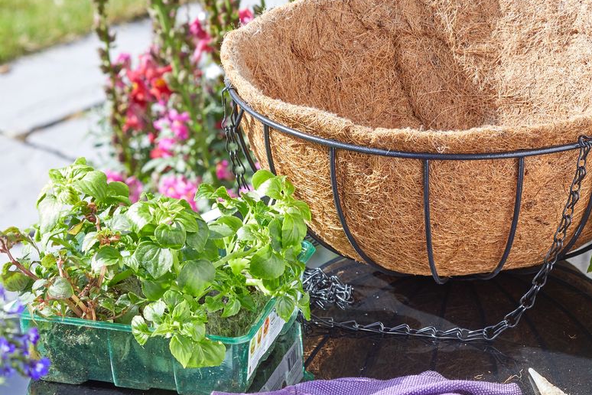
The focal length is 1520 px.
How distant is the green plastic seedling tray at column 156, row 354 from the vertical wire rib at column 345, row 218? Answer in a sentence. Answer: The vertical wire rib at column 345, row 218 and the green plastic seedling tray at column 156, row 354 are 16.0 centimeters apart.
